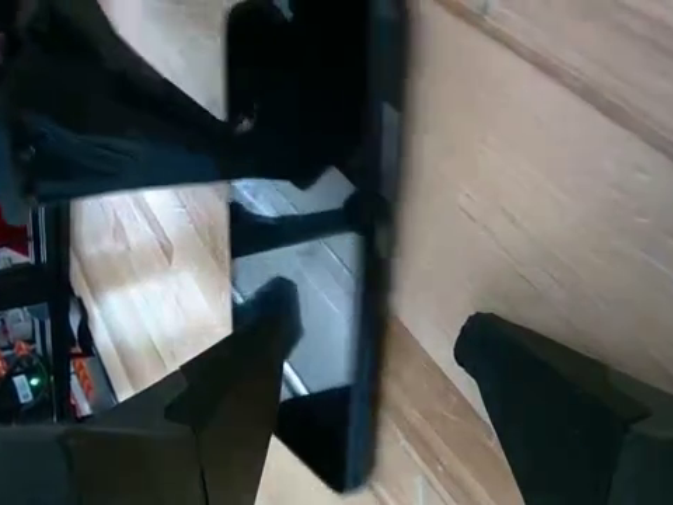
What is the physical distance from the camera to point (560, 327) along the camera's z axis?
0.083m

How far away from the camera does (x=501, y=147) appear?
0.085m

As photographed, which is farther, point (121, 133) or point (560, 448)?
point (121, 133)

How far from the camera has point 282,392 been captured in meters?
0.159

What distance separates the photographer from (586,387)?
0.219 ft

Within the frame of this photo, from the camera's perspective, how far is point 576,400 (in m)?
0.067

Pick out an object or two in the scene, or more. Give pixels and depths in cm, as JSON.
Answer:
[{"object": "phone", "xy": [314, 281], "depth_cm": 13.5}]

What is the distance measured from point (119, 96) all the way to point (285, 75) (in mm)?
54

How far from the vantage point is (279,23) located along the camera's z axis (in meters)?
0.125

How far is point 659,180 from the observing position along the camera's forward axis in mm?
67

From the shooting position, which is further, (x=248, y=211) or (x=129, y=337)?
(x=129, y=337)

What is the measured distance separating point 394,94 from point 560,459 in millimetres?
78

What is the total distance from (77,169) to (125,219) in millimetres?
136

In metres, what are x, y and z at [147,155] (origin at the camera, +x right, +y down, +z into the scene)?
(-0.061, -0.031, 0.147)

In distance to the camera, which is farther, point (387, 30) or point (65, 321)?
point (65, 321)

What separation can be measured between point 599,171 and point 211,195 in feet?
0.469

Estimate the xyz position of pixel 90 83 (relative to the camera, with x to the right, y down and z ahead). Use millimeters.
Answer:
(-73, -50, 136)

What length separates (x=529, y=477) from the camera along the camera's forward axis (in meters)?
0.081
